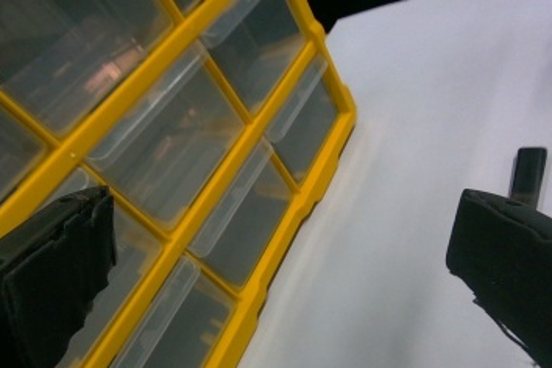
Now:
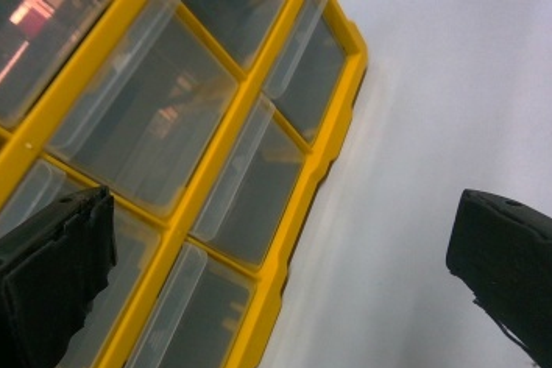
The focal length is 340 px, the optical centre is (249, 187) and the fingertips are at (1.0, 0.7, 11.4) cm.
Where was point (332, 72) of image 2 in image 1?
[325, 126]
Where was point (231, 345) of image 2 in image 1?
[207, 358]
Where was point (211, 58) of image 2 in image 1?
[226, 103]
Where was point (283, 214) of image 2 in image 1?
[267, 244]
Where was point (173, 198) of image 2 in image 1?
[177, 216]
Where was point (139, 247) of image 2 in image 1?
[141, 253]
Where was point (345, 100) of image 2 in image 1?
[333, 151]
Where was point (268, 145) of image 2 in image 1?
[262, 181]
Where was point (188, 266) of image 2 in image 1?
[182, 277]
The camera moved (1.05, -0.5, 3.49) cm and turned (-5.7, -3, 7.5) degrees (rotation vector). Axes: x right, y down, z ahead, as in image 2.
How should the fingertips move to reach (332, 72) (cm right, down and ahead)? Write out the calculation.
In image 1: (325, 126)
Lens distortion: small
Without the rotation = (325, 126) rotated by (5.7, 3, -7.5) degrees = (335, 78)
Disparity in y = 78 - 72 = 6 px, too small to triangulate
Depth ≈ 32.5 cm
Right of the camera = (x - centre x) × depth / focal length = (332 - 249) × 32.5 / 340 = 7.9 cm
Down from the camera = (y - centre y) × depth / focal length = (72 - 187) × 32.5 / 340 = -11.0 cm
Offset = (right, down, depth) - fingertips = (7.9, -11.0, 32.5) - (1.0, 0.7, 11.4) = (6.9, -11.7, 21.1) cm
Would closing now pinch that exact spot? no
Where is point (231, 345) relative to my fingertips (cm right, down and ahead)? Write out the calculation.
In image 1: (207, 358)
Lens distortion: small
Without the rotation = (207, 358) rotated by (5.7, 3, -7.5) degrees = (246, 320)
Disparity in y = 320 - 345 = -25 px
Pixels from centre = 320 - 187 = 133 px
Depth = (focal length × move down - pixels from centre × move ahead) / disparity = (340 × (-0.5) - 133 × 3.49) / (-25) = (-170 - 464.17) / (-25) = -634.17 / (-25) = 25.4 cm
Right of the camera = (x - centre x) × depth / focal length = (231 - 249) × 25.4 / 340 = -1.3 cm
Down from the camera = (y - centre y) × depth / focal length = (345 - 187) × 25.4 / 340 = 11.8 cm
Offset = (right, down, depth) - fingertips = (-1.3, 11.8, 25.4) - (1.0, 0.7, 11.4) = (-2.3, 11.1, 14.0) cm
Would closing now pinch that exact spot? no
